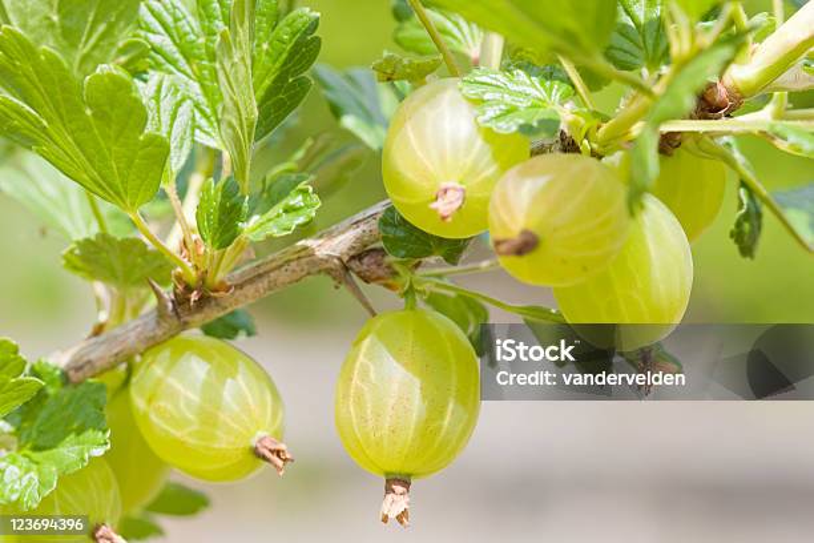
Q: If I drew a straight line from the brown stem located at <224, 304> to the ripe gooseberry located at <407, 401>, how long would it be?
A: Roughly 4.0 cm in a straight line.
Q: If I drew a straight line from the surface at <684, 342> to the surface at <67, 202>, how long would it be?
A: Roughly 11.6 cm in a straight line.
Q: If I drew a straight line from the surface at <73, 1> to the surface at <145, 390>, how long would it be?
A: Roughly 5.8 cm in a straight line.
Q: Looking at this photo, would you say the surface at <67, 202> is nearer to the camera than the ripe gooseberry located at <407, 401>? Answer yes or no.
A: no
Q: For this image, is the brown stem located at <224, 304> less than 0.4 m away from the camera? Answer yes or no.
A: yes
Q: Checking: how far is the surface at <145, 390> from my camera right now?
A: Somewhere near 21.1 cm.
